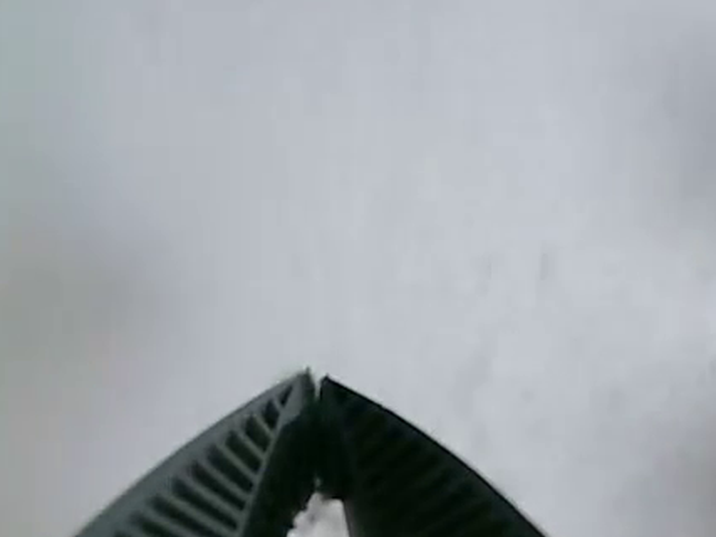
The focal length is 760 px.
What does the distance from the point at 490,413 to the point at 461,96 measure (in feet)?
0.416

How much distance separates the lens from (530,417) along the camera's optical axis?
0.270 m

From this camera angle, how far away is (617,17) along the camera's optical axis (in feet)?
1.001

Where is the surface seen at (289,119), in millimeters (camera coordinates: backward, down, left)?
(-318, -63, 29)

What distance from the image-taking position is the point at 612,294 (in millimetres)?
276

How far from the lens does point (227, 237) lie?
309 millimetres

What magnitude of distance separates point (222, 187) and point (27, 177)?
0.294 feet

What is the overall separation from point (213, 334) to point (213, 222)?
0.154 feet

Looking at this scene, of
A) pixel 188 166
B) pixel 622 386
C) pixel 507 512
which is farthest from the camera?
pixel 188 166

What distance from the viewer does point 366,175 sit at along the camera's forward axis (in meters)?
0.305

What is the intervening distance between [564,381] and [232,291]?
13.1 centimetres

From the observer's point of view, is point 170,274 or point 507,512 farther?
point 170,274

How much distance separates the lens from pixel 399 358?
0.284 metres

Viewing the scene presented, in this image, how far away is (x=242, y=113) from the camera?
322mm

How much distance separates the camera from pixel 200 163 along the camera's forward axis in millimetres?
320

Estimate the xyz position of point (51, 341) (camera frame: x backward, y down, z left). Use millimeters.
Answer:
(-310, 30, 125)

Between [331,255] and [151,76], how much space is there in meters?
0.119

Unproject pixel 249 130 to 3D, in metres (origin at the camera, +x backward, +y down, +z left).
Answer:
(-0.320, -0.059, 0.046)

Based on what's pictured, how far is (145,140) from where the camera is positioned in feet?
1.072

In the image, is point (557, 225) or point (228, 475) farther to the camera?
point (557, 225)

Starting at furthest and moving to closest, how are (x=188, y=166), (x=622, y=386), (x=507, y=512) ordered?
(x=188, y=166) > (x=622, y=386) > (x=507, y=512)

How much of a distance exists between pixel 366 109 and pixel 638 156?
0.109m
